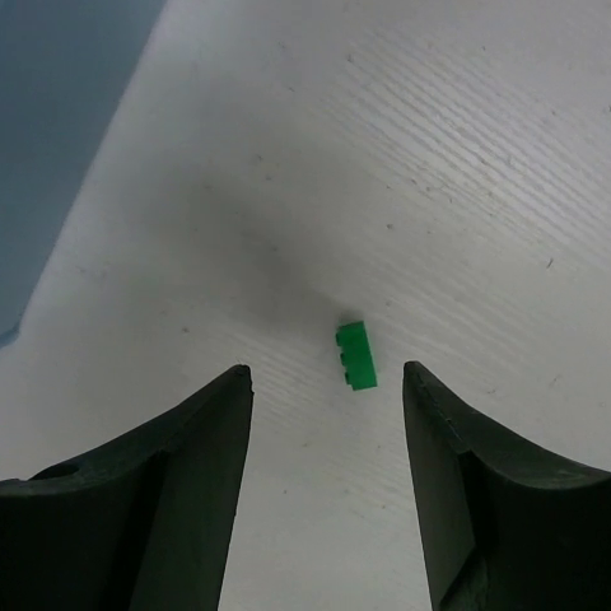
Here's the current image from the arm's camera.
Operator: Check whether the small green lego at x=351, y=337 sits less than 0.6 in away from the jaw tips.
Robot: Nope
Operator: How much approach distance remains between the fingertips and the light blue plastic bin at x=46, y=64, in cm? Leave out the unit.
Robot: 3.4
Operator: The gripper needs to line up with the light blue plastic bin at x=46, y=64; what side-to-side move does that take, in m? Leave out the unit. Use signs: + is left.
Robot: 0.062
